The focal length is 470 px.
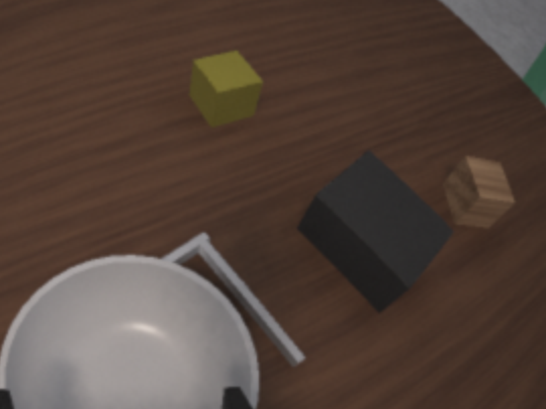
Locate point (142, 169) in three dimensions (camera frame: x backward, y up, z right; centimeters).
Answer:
(-25.1, 2.0, -7.1)

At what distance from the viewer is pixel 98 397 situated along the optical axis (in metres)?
0.176

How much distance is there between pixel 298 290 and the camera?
9.22 inches

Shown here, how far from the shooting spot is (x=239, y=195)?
257mm

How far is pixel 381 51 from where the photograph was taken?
0.371 meters

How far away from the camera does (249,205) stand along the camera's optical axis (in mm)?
255

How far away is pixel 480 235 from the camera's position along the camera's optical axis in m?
0.289

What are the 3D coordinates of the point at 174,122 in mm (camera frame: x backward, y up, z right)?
(-275, 49, -57)

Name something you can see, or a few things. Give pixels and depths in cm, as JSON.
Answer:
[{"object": "bowl", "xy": [126, 379], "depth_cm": 18.4}, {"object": "hex key", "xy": [239, 292], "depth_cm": 21.8}, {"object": "box", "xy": [375, 229], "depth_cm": 22.4}, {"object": "cube", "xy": [225, 88], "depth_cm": 25.8}]

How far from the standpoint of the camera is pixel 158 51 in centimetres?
30.9

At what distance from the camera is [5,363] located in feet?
0.485

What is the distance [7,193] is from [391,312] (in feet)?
0.704
